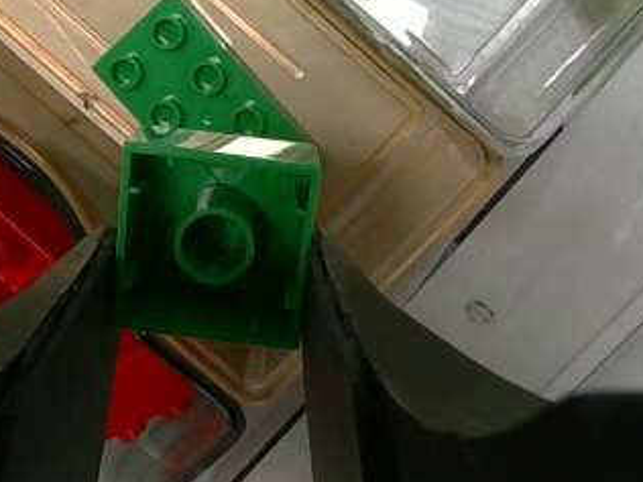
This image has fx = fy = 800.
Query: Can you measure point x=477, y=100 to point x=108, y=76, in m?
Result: 0.101 m
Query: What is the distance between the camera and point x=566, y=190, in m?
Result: 0.231 m
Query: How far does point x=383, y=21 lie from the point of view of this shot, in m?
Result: 0.214 m
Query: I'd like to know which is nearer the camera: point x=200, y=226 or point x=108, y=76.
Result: Point x=200, y=226
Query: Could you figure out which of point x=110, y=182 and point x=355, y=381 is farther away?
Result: Point x=110, y=182
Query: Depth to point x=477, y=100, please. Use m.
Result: 0.220 m
